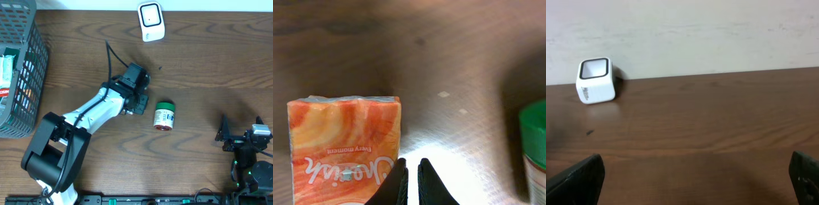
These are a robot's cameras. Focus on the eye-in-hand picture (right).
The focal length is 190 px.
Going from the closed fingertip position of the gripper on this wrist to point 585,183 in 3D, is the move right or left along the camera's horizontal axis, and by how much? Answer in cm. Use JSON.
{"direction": "left", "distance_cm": 4.8}

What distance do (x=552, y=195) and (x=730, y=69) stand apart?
585mm

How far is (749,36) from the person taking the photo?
54.2cm

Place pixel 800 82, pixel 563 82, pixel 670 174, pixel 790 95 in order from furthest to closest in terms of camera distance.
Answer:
pixel 563 82 > pixel 800 82 > pixel 790 95 > pixel 670 174

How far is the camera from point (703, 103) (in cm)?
45.0

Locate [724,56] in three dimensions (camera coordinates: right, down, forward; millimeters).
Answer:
(132, -146, 573)

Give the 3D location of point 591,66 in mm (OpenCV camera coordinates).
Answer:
(-249, -97, 518)

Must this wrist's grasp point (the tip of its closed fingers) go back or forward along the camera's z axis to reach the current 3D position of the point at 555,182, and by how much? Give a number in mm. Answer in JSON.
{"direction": "back", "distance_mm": 26}

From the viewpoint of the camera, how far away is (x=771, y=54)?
56.9 centimetres

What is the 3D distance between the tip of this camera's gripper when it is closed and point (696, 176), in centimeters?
19.9

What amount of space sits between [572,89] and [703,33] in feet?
1.421

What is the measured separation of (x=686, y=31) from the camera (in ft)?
1.765

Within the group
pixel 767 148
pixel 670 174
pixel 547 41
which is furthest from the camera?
pixel 547 41

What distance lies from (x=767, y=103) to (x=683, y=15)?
330 mm

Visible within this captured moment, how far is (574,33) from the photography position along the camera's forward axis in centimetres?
54.6

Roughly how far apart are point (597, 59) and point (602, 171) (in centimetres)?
50.0

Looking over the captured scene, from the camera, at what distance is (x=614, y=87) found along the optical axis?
51.3cm

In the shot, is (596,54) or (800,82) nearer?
(800,82)

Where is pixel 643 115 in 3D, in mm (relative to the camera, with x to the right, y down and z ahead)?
(-87, 31, 429)

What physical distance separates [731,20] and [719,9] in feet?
0.148

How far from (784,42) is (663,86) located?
15.61 inches

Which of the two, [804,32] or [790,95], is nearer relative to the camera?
[790,95]

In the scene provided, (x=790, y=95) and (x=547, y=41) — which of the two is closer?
(x=790, y=95)

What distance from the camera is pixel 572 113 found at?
463 millimetres

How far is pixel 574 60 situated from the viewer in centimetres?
58.7

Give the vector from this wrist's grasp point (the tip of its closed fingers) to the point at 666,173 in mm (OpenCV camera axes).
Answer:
(-29, 76, 192)

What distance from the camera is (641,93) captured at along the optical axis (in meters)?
0.525
